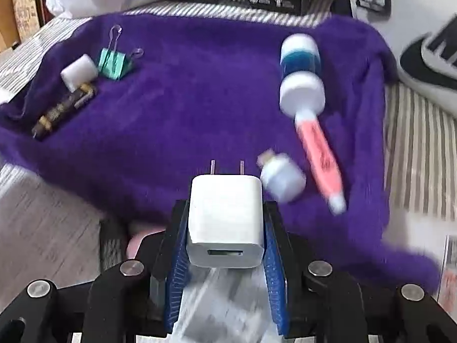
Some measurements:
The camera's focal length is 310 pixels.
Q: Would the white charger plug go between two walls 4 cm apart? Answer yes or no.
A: Yes.
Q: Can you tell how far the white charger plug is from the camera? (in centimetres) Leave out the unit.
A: 10.2
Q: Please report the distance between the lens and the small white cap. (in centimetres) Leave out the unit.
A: 18.5
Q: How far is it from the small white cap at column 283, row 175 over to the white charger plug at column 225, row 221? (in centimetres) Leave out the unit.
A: 9.0
